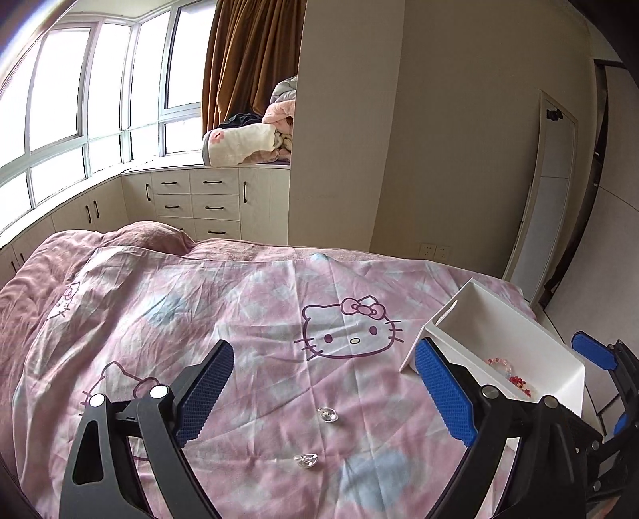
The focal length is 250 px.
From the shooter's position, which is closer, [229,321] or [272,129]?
[229,321]

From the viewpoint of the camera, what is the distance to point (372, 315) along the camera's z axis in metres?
0.411

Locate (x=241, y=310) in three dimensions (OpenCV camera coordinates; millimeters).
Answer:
(-138, 60, 406)

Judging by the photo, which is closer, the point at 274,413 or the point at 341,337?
the point at 274,413

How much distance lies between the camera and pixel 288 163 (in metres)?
1.260

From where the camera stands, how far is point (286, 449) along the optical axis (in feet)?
0.777

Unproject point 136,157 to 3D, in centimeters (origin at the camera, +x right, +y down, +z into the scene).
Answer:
(-193.5, -123.0, 178.7)

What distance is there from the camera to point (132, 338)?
0.972 ft

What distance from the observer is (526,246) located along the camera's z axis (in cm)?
121.7

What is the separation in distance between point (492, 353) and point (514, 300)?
0.763 feet

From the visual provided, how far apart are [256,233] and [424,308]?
1242mm

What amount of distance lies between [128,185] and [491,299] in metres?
2.123

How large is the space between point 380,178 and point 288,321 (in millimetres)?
758

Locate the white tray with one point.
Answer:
(559, 355)

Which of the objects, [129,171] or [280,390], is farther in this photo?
[129,171]

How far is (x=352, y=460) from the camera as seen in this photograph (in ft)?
0.751

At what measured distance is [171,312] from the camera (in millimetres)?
361

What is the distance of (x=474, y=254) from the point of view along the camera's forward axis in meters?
1.174
